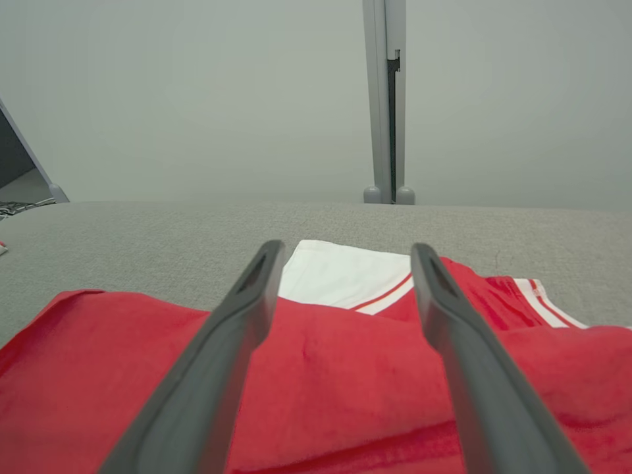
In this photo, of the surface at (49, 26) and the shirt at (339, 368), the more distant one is the surface at (49, 26).
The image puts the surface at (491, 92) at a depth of 50 centimetres.
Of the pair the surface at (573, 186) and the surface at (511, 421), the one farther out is the surface at (573, 186).
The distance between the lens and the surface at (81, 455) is 18 centimetres.
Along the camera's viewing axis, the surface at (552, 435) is 5 centimetres out.
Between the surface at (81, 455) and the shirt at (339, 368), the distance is 15 centimetres.
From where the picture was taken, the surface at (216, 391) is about 6 centimetres away.
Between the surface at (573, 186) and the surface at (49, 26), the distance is 111 centimetres.
